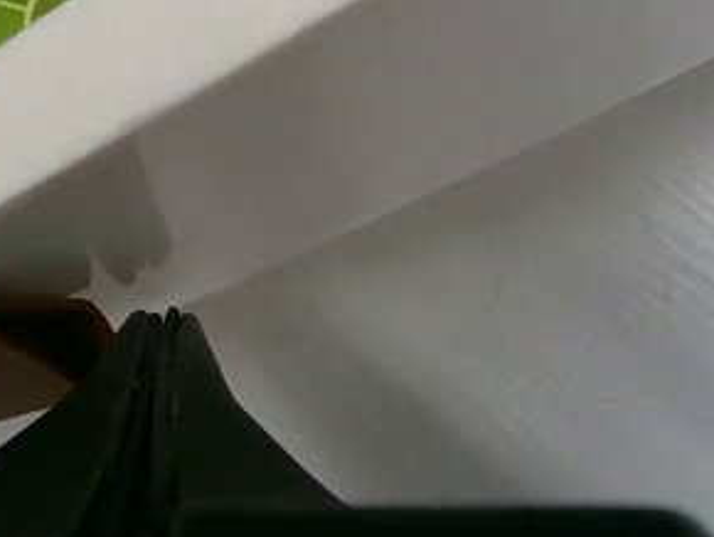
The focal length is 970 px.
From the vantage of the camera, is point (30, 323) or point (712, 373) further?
point (712, 373)

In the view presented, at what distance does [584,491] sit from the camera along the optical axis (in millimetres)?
210

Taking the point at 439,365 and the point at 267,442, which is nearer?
the point at 267,442

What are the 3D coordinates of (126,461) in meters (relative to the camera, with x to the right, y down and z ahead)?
(-0.021, 0.018, 0.089)

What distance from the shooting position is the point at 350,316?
0.229 m

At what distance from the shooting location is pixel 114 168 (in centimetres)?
9.0

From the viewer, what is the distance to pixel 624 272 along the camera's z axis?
0.684 feet

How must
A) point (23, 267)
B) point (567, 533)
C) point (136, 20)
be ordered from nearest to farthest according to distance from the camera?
point (567, 533), point (136, 20), point (23, 267)

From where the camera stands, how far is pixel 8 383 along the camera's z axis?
12.7cm

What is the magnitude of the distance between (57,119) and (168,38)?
0.52 inches

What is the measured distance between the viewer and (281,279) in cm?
23.5

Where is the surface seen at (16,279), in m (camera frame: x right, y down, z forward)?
(-0.041, 0.001, 0.112)

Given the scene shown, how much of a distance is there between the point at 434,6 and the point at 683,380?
141mm

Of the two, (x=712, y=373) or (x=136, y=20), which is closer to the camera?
(x=136, y=20)

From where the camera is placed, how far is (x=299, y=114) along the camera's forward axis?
0.311 feet

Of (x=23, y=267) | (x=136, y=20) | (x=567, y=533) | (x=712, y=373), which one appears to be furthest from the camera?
(x=712, y=373)

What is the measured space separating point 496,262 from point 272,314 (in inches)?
2.17

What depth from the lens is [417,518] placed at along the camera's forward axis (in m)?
0.035

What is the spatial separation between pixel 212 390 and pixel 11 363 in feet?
0.103

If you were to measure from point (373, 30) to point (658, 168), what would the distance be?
0.449ft

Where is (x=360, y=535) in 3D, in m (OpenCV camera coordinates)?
(0.000, 0.009, 0.034)

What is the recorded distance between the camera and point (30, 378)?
4.99 inches

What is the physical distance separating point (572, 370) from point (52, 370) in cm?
12.0
